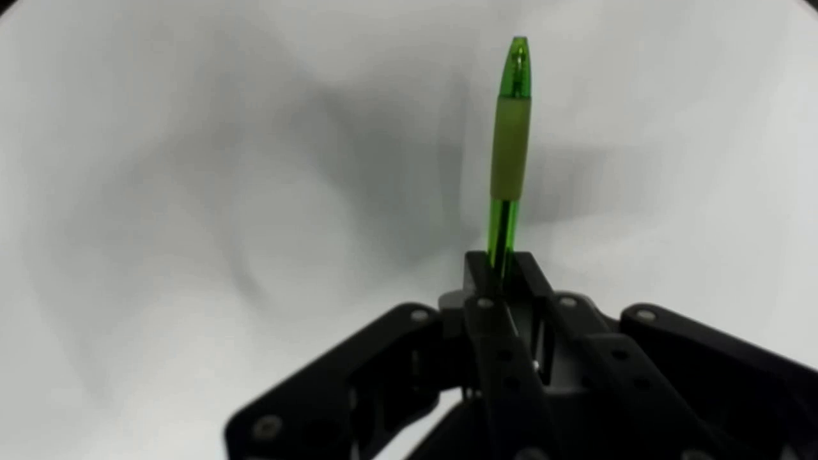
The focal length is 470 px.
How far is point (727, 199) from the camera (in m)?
0.210
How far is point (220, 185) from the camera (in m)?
0.225
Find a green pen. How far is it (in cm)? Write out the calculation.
Pixel: (512, 115)
Opposite edges: (492, 156), (525, 159)
Size in the image = √((525 − 492)² + (159 − 156)²) = 33 px
Actual size ≈ 1.0 cm
Depth = focal length × actual size ÷ size in the image = 470 × 1.0 ÷ 33 = 14.2 cm
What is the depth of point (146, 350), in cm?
26.2
